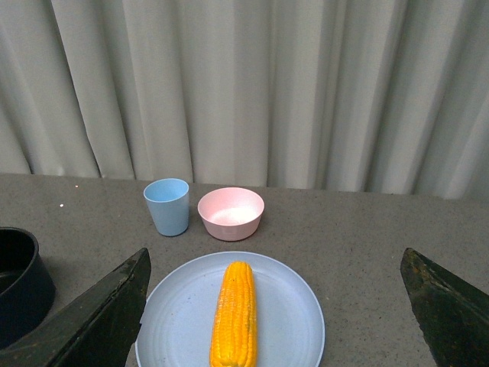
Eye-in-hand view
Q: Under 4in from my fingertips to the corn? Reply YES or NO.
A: NO
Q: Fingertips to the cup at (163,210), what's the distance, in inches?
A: 17.2in away.
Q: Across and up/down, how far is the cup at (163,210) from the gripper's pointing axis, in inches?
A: Move the gripper 5.7in left and 8.7in down.
